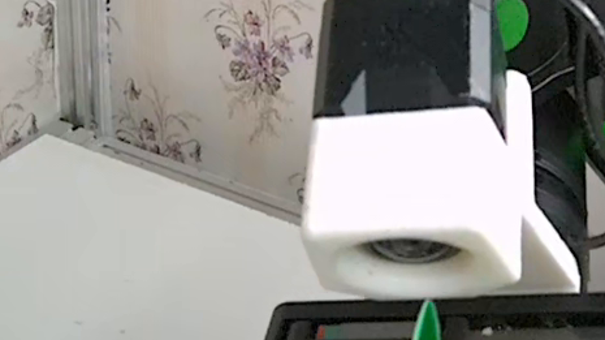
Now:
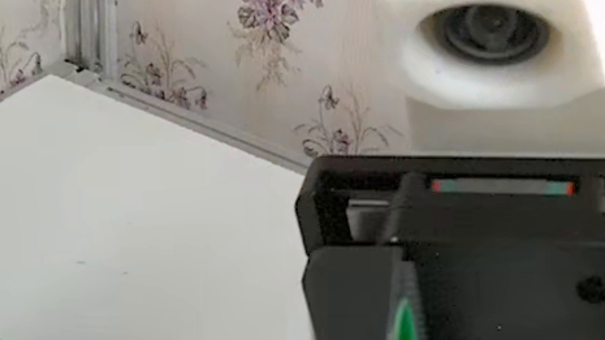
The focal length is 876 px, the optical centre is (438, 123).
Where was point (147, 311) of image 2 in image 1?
out of view
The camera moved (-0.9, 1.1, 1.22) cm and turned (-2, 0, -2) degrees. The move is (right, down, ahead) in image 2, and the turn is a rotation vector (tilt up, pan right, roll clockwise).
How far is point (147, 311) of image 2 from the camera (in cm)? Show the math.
Same point in image 1: out of view, so can't triangulate
Depth ≈ 66.1 cm
